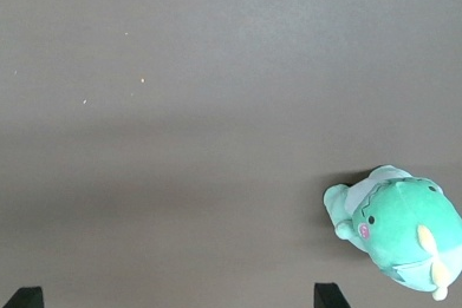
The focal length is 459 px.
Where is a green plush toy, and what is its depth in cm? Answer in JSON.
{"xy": [402, 229], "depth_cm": 43.0}
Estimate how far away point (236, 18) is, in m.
0.578
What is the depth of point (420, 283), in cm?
43.9
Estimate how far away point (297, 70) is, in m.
0.586
